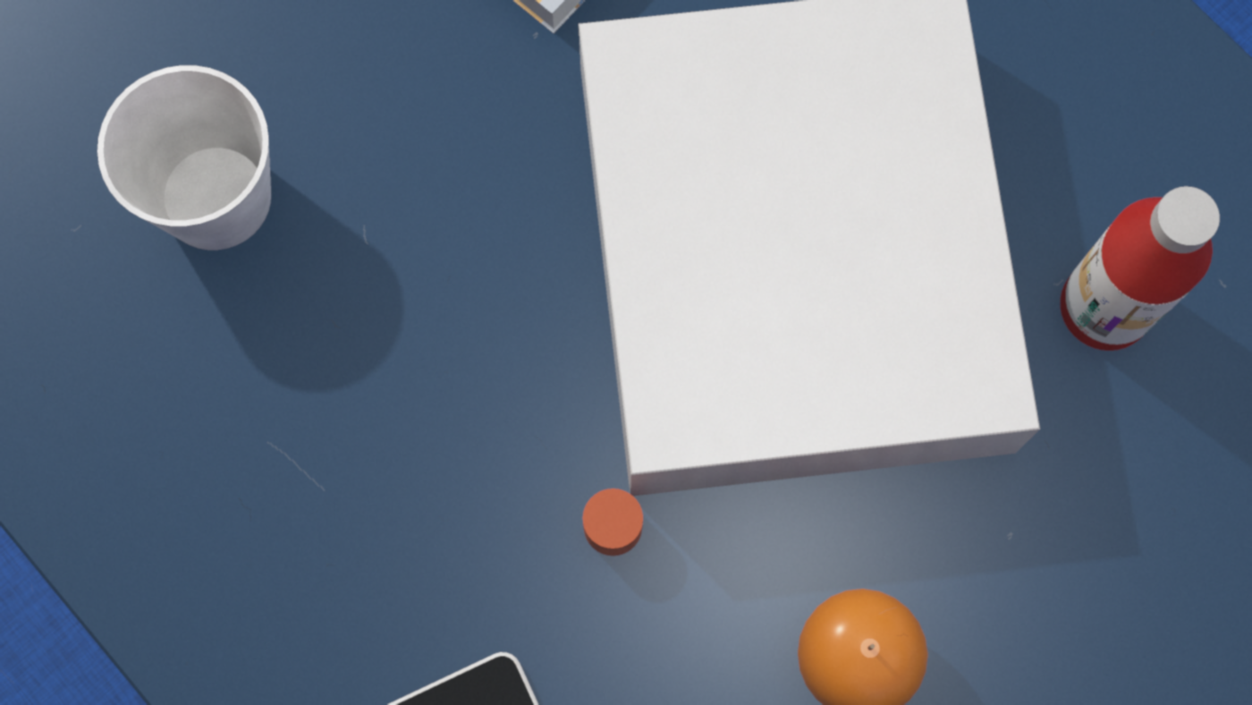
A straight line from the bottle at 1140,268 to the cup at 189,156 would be 21 in long.
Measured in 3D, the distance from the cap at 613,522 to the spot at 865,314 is 7 in.
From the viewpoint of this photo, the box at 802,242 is 40 in away.
